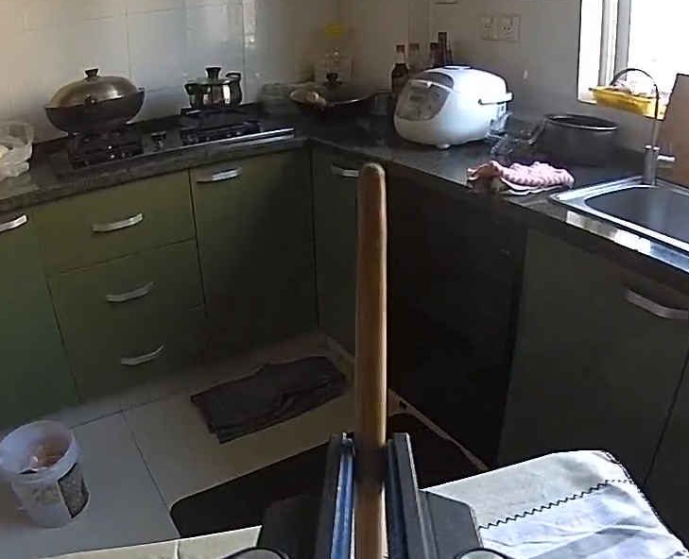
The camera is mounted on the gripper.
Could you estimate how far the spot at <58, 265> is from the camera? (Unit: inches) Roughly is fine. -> 59in
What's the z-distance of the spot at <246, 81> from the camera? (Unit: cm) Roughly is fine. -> 215cm
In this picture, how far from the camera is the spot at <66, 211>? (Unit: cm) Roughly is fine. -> 147cm
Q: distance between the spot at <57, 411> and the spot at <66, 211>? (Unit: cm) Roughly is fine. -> 65cm
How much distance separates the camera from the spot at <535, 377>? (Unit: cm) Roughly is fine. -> 119cm
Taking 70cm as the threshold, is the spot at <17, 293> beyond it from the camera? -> yes
